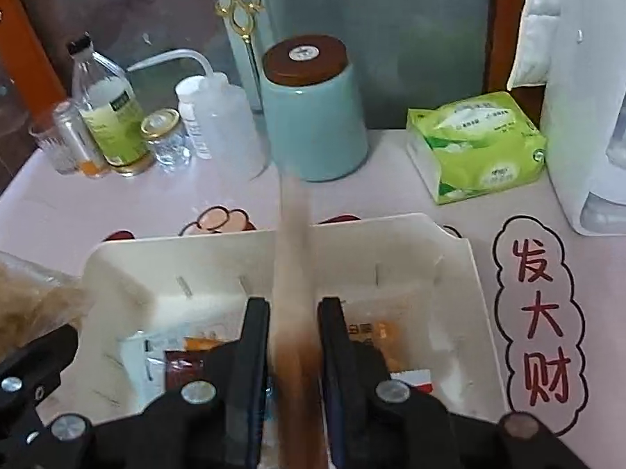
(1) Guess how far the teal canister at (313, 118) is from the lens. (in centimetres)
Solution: 42 cm.
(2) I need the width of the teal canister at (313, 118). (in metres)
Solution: 0.10 m.
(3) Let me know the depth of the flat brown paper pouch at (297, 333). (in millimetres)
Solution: 102 mm.
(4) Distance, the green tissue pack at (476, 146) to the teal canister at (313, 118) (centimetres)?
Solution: 17 cm.
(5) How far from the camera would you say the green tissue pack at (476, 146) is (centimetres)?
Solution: 39 cm.
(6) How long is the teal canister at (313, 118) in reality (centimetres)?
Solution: 16 cm.
